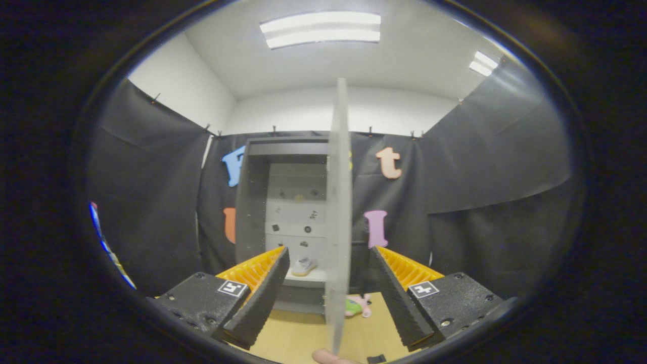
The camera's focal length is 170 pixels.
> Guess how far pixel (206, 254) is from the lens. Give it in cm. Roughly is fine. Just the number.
93
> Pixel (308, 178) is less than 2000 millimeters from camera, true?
Yes
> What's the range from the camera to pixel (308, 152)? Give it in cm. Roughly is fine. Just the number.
63
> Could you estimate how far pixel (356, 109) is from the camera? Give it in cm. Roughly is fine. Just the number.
156
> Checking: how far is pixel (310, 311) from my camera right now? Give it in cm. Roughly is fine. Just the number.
50
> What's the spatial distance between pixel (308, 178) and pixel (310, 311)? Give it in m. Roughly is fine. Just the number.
0.76
